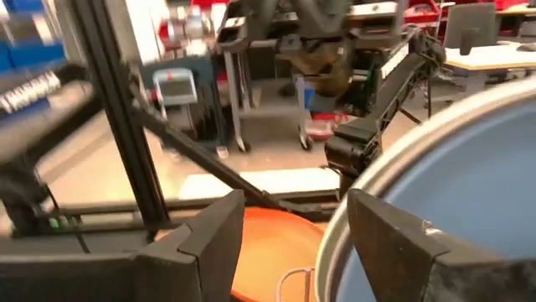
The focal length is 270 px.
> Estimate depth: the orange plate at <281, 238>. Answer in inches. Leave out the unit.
16.7
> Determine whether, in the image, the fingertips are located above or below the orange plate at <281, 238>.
above
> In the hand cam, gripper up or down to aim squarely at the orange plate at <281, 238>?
down
